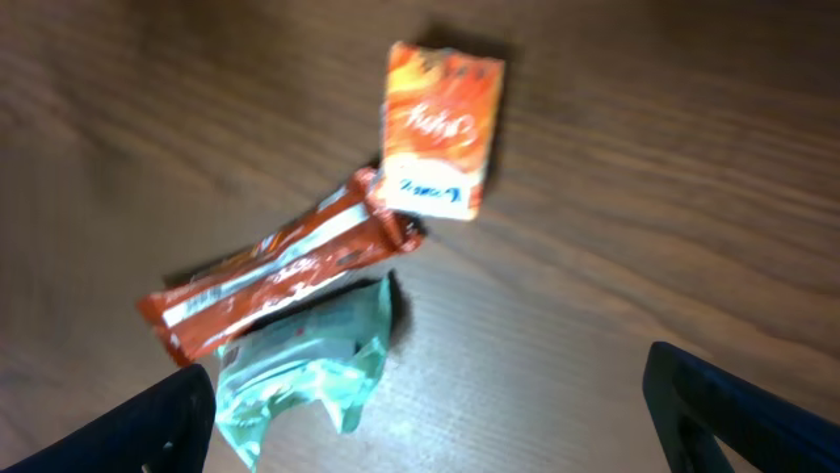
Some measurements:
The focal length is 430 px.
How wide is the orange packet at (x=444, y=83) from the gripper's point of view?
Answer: 49 mm
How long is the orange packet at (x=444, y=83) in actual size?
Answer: 74 mm
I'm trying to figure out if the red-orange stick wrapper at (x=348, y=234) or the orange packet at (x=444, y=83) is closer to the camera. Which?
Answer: the orange packet
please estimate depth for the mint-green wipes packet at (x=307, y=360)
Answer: 209 mm
